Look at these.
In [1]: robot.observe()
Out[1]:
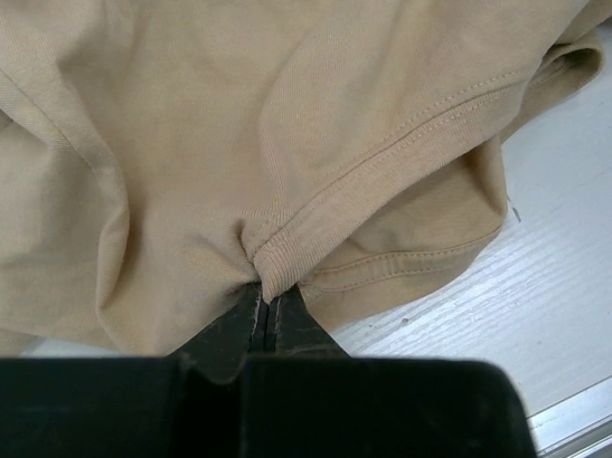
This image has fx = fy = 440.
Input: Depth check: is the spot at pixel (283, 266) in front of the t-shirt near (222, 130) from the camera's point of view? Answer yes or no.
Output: yes
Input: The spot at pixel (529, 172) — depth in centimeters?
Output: 22.2 centimeters
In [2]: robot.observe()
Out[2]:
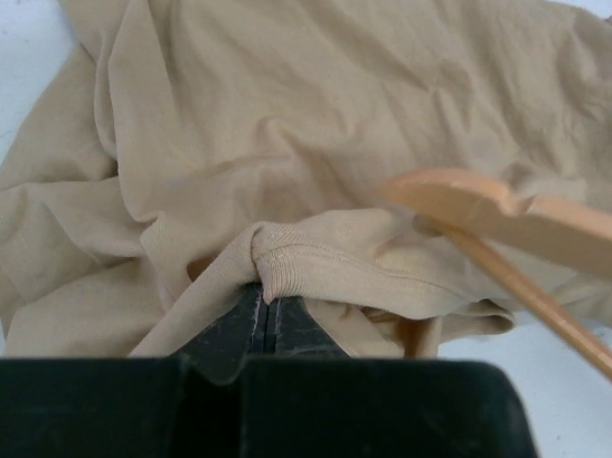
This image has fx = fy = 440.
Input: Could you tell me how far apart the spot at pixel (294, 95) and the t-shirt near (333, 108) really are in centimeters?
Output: 2.3 centimeters
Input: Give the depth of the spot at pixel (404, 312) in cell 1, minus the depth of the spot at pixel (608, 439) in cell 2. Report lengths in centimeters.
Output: -10.9 centimeters
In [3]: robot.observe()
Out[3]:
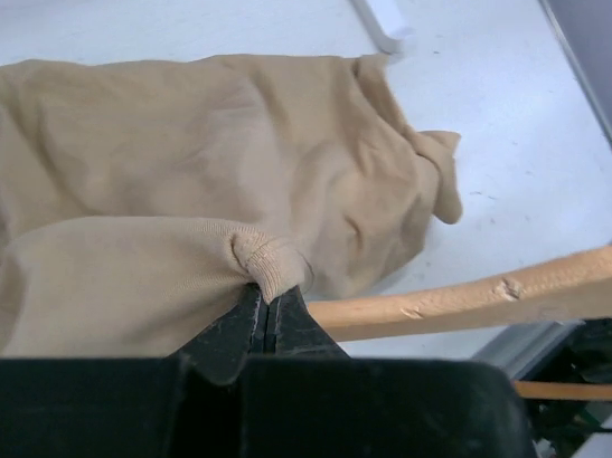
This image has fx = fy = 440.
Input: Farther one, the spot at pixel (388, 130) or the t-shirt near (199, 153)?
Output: the spot at pixel (388, 130)
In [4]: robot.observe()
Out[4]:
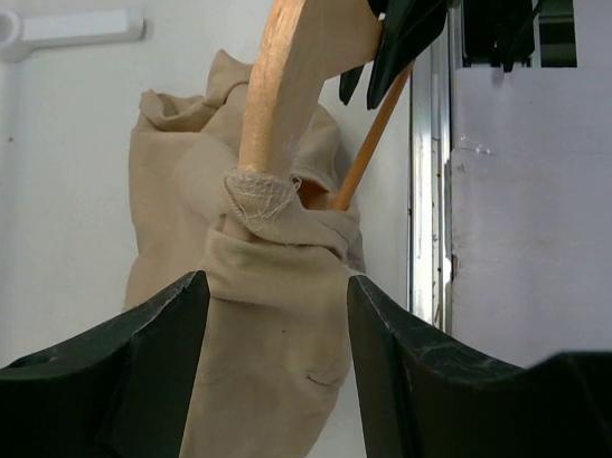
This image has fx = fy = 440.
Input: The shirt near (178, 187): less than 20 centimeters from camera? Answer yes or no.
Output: no
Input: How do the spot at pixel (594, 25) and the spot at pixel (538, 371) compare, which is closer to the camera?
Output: the spot at pixel (538, 371)
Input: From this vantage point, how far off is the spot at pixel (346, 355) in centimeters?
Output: 19.4 centimeters
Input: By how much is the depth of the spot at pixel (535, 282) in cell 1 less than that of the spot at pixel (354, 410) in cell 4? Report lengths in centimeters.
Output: 21.1 centimeters
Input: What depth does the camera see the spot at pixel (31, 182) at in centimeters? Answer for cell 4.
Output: 51.8 centimeters
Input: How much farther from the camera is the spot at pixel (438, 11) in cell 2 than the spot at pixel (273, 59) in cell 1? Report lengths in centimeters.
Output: 5.8 centimeters
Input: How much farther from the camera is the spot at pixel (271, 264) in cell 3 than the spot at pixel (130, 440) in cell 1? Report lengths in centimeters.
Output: 10.0 centimeters
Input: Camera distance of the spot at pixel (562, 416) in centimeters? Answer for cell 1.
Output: 21.6 centimeters
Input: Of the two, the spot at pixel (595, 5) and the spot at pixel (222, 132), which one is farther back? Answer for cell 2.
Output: the spot at pixel (595, 5)
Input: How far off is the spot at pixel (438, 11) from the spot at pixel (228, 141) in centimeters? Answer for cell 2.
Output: 15.0 centimeters
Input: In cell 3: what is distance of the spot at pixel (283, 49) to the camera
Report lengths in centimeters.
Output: 42.1 centimeters
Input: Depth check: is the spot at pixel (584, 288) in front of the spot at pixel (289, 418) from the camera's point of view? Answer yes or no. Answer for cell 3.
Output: no
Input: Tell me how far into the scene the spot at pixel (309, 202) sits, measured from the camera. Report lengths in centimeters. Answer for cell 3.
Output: 33.5 centimeters
